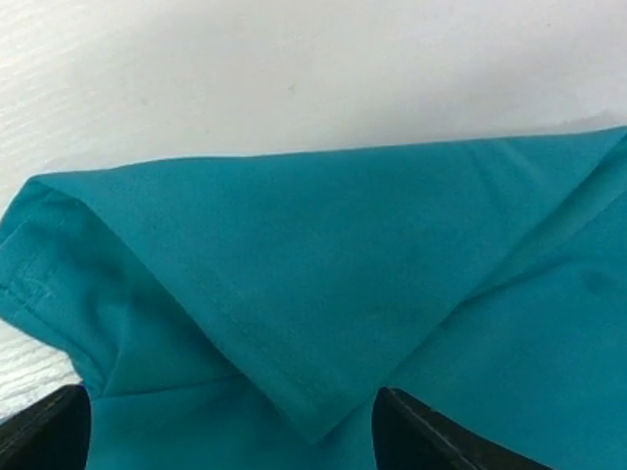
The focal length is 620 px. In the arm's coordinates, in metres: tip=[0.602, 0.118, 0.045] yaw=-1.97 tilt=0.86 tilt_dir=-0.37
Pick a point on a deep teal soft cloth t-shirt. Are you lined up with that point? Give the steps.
Deep teal soft cloth t-shirt: at (538, 284)
Spot straight below the gripper: (222, 379)
Offset right in the picture ≈ 0.089 m
Offset up in the picture ≈ 0.028 m
Picture right, in the arm's axes = (cos(yaw), sin(yaw)) = (cos(-1.97), sin(-1.97)) = (-0.389, -0.921)
Picture up, in the arm's axes = (-sin(yaw), cos(yaw)) = (0.921, -0.389)
Move = offset right × picture right + offset up × picture up = 0.089 × (-0.389, -0.921) + 0.028 × (0.921, -0.389) = (-0.009, -0.093) m
New position = tip + move = (0.602, 0.118) + (-0.009, -0.093) = (0.593, 0.025) m
Distance to move = √((-0.009)² + (-0.093)²) = 0.093 m
Lined up (within 0.02 m)? 0.093 ≥ 0.02, so no
